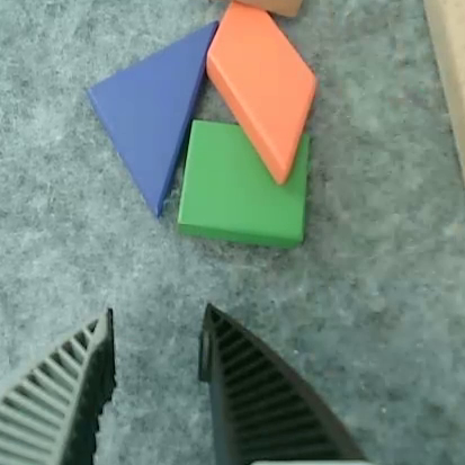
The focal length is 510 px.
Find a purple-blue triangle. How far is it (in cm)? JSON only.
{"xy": [144, 103], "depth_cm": 15.1}
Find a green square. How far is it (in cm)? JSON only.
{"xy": [232, 200], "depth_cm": 13.9}
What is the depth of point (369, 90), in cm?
15.6
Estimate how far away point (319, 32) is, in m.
0.162
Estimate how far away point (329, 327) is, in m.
0.141
